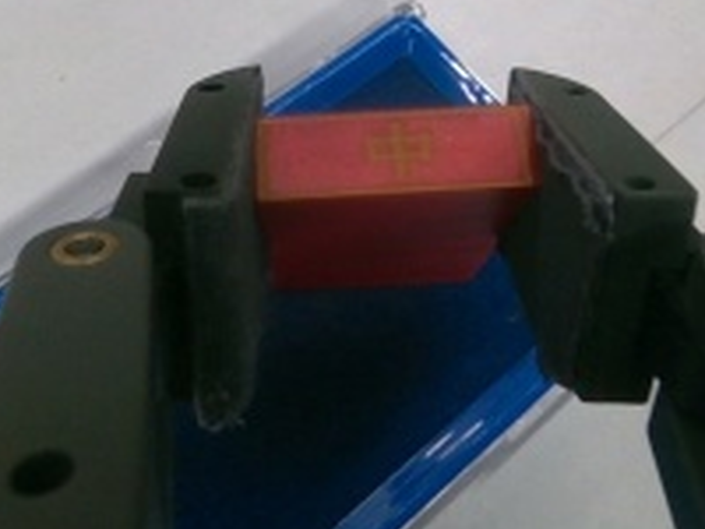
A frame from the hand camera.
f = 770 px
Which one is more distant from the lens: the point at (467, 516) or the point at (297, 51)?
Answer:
The point at (297, 51)
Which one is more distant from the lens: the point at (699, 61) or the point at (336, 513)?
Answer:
The point at (699, 61)
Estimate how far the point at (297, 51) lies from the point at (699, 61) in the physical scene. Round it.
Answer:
4 in
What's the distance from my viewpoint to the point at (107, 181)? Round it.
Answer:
7 in
